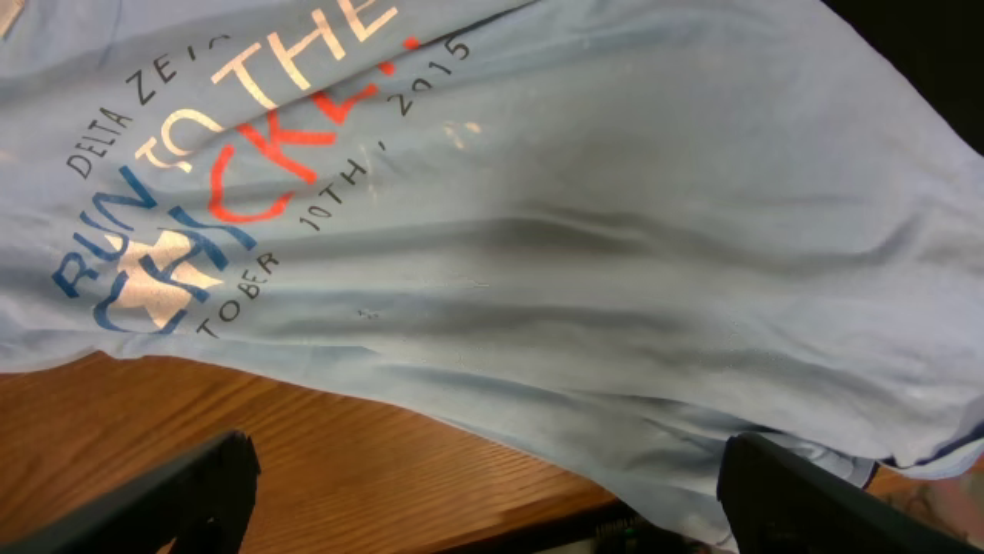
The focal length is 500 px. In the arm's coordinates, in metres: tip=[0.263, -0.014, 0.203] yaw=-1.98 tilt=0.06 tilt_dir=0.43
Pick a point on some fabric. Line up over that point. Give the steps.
Fabric: at (578, 223)
Going straight down, the gripper lands at: (507, 198)
Error right in the image ≈ 0.042 m
Error up in the image ≈ -0.014 m
Image right, in the arm's axes = (cos(yaw), sin(yaw)) = (cos(-1.98), sin(-1.98)) = (-0.398, -0.917)
Image up, in the arm's axes = (-sin(yaw), cos(yaw)) = (0.917, -0.398)
Move = error right * image right + error up * image up = 0.042 * (-0.398, -0.917) + (-0.014) * (0.917, -0.398) = (-0.030, -0.033) m
New position = tip + move = (0.263, -0.014) + (-0.030, -0.033) = (0.233, -0.047) m
Distance to move = sqrt((-0.030)^2 + (-0.033)^2) = 0.045 m
Lined up to begin with (within 0.02 m)? 0.045 >= 0.02, so no
